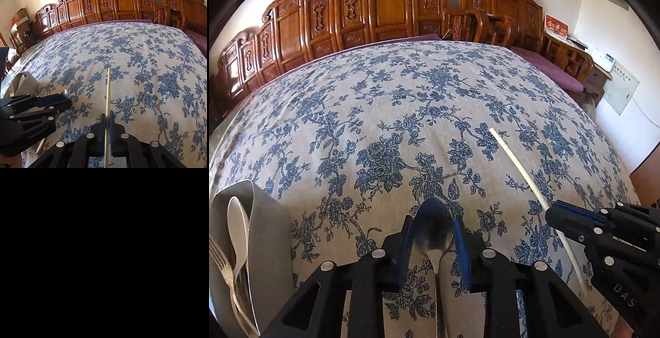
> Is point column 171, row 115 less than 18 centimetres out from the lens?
Yes
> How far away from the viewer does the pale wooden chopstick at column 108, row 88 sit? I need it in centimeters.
Roughly 15.4 centimetres
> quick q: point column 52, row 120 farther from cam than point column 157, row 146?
Yes
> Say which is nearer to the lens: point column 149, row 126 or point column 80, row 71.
Point column 149, row 126
